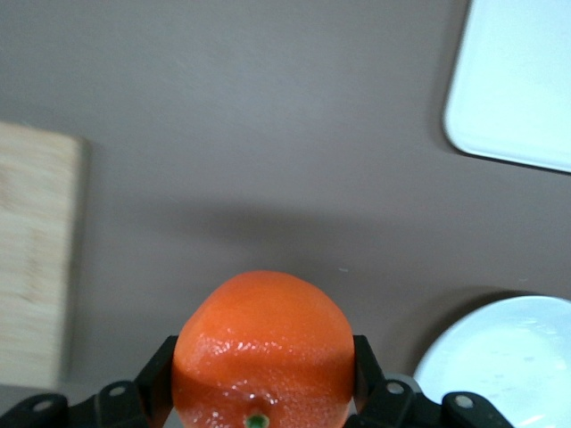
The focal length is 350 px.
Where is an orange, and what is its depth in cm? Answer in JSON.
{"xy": [264, 357], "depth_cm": 12.1}
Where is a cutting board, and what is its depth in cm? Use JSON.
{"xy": [42, 162], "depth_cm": 29.0}
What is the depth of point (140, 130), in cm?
30.4
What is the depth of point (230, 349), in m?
0.122
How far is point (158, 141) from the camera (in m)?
0.307
